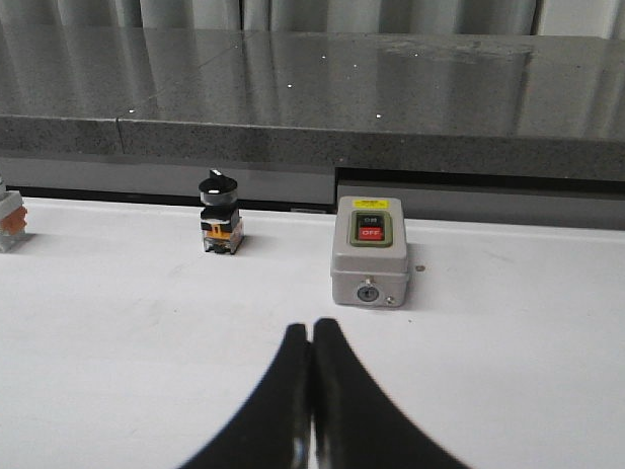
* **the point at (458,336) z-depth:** 35.6 centimetres
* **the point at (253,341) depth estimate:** 35.4 centimetres
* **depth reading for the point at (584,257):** 44.3 centimetres
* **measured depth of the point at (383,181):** 49.6 centimetres
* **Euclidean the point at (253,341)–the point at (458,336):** 14.6 centimetres
